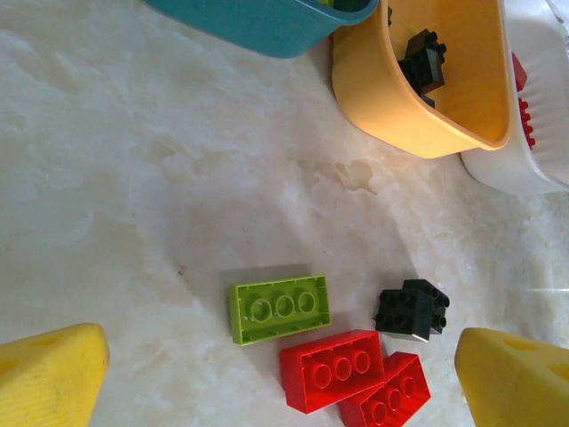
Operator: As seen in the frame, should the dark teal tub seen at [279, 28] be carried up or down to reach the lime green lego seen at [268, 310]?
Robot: down
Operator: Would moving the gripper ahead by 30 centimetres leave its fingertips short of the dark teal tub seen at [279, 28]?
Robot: no
